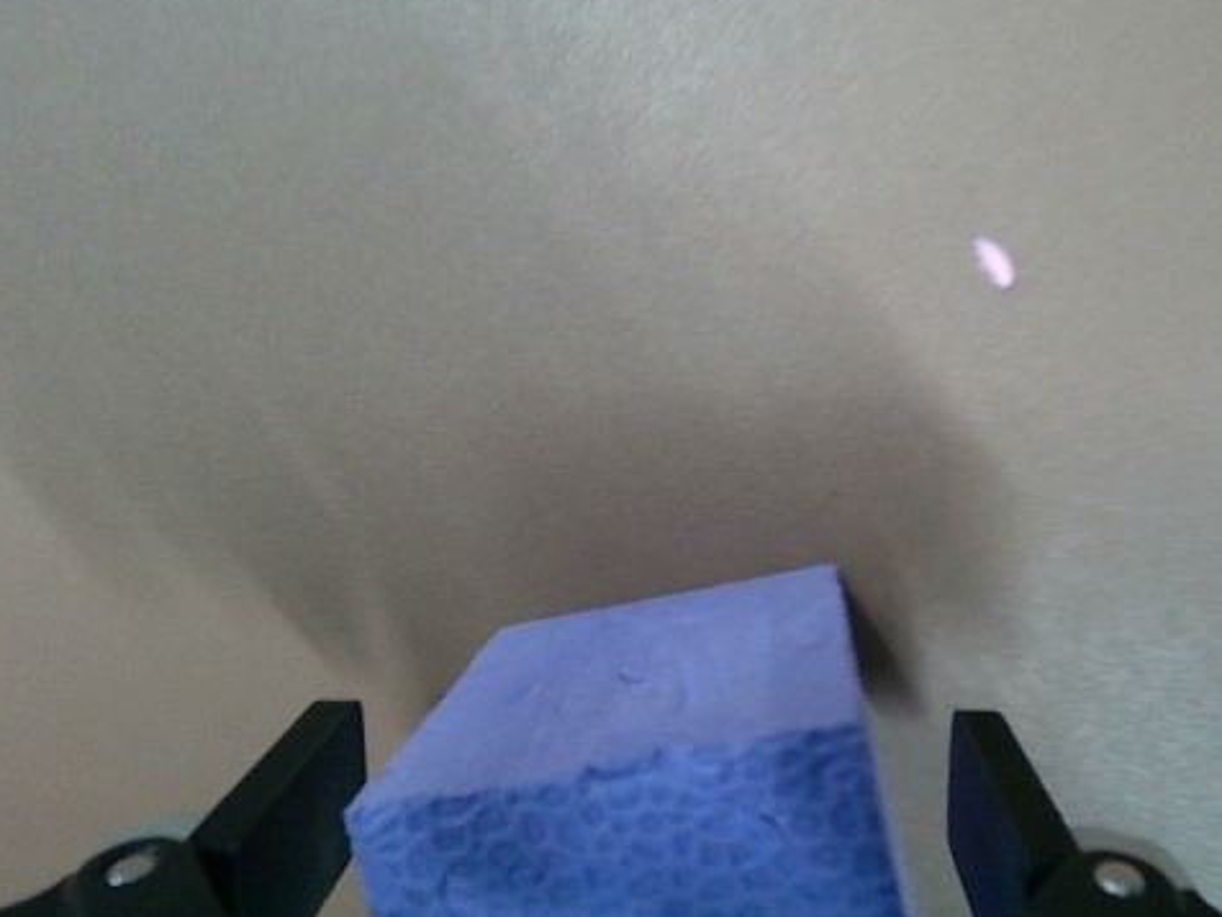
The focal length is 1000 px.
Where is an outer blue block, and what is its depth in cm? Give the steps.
Position in the image: (637, 797)
Opposite edges: (363, 873), (875, 775)
Span in pixels = sqrt((875 - 363)^2 + (873 - 775)^2) = 521 px
Actual span ≈ 5.8 cm
Distance from the camera = focal length * actual span / span in pixels = 1000 * 5.8 / 521 = 11.1 cm
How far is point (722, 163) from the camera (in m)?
0.162
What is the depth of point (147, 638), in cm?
17.8
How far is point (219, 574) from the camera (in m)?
0.176
